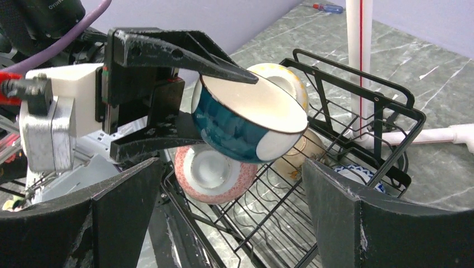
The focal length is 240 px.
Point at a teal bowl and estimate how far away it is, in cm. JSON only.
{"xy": [249, 116], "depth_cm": 19.1}
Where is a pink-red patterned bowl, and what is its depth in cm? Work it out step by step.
Location: (216, 178)
Edge pixels: (174, 161), (246, 190)
Size in pixels = √((246 − 174)² + (190 − 161)²) = 78 px
Actual size ≈ 10.0 cm
Distance = focal length × actual size / size in pixels = 240 × 10.0 / 78 = 30.8 cm
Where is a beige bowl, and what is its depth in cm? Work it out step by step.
Location: (310, 146)
Edge pixels: (281, 175), (319, 138)
Size in pixels = √((319 − 281)² + (175 − 138)²) = 53 px
Actual size ≈ 10.9 cm
Distance = focal length × actual size / size in pixels = 240 × 10.9 / 53 = 49.4 cm
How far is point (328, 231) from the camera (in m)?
0.104
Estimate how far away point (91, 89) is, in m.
0.188
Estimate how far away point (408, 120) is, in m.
0.499
